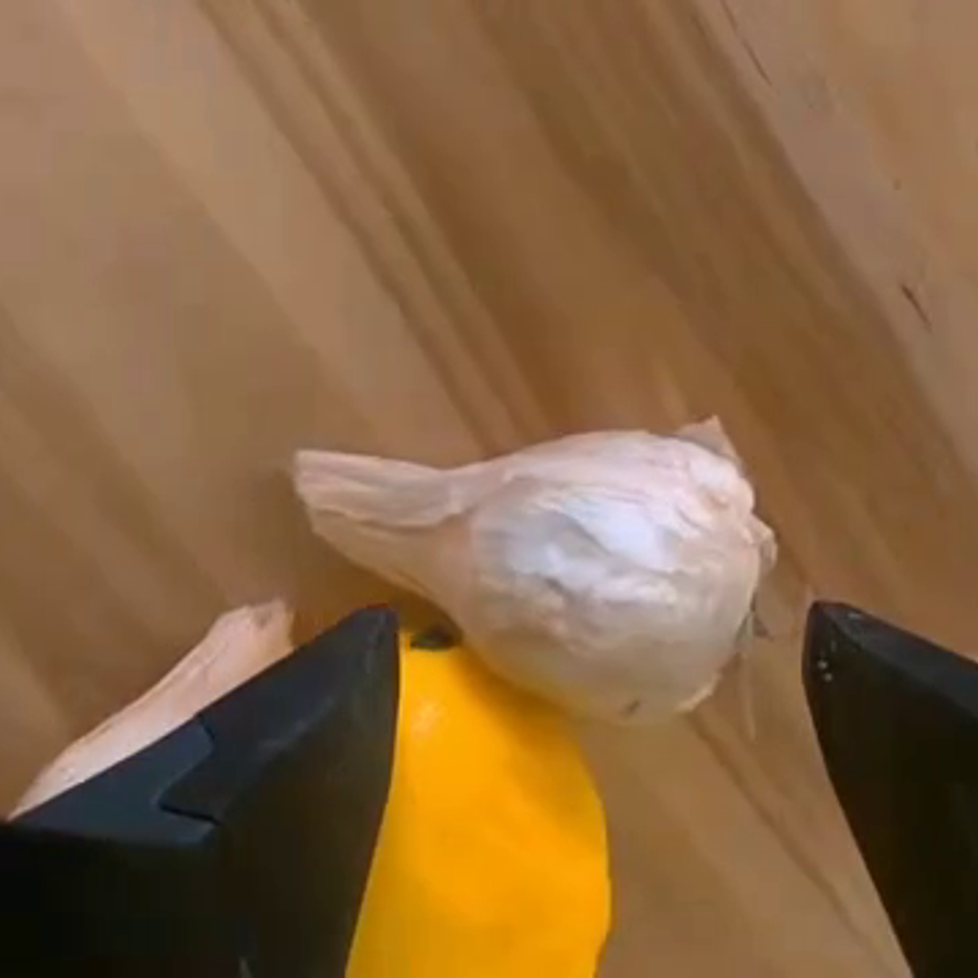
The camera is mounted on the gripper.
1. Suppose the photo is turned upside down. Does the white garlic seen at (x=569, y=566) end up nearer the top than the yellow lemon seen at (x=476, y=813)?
no
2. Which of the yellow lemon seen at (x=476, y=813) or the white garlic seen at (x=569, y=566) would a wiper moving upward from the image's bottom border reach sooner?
the yellow lemon
